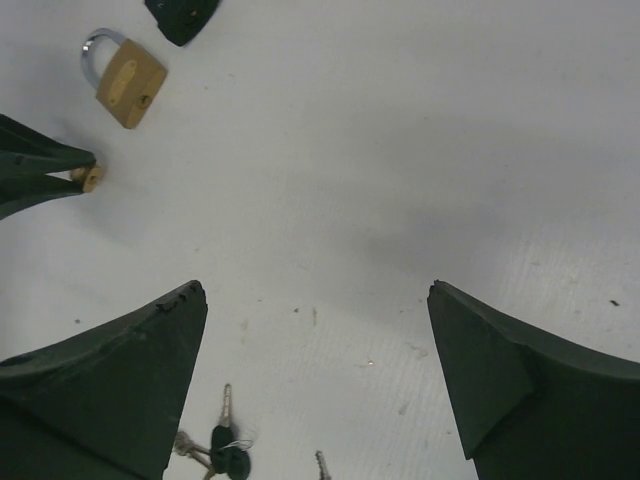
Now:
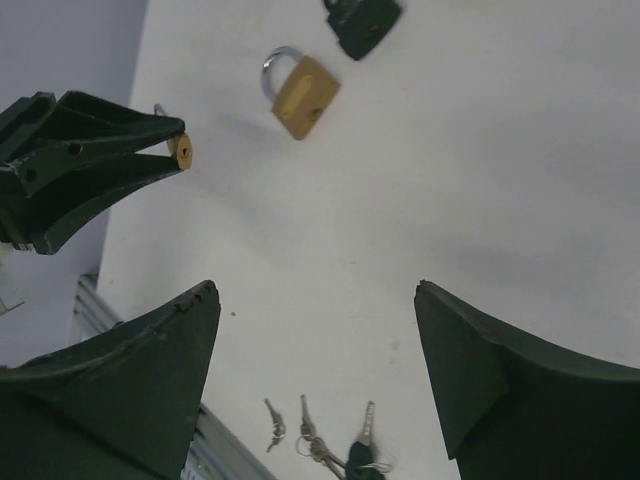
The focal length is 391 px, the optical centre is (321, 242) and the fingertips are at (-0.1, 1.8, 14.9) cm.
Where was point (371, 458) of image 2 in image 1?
[232, 437]
